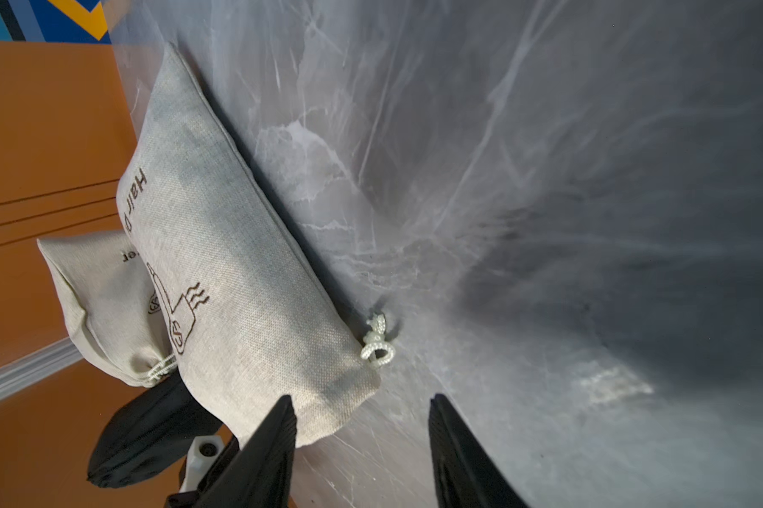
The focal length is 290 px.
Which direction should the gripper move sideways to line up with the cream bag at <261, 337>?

left

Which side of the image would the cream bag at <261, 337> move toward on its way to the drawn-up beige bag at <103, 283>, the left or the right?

left

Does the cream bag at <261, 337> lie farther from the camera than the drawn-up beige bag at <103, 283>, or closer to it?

closer

